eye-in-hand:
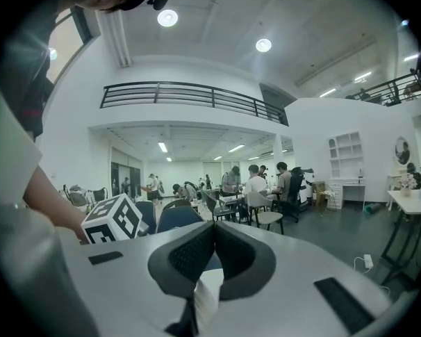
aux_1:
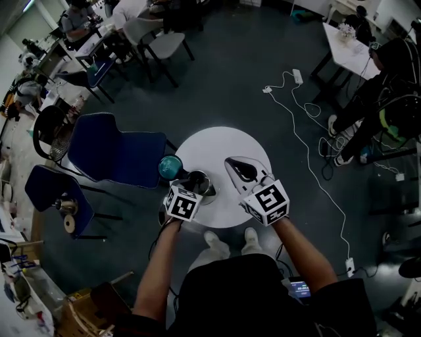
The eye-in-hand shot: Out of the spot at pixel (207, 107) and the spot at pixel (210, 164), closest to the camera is the spot at pixel (207, 107).
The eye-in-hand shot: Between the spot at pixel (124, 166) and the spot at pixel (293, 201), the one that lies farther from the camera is the spot at pixel (124, 166).
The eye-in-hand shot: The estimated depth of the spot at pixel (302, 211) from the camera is 2.21 m.
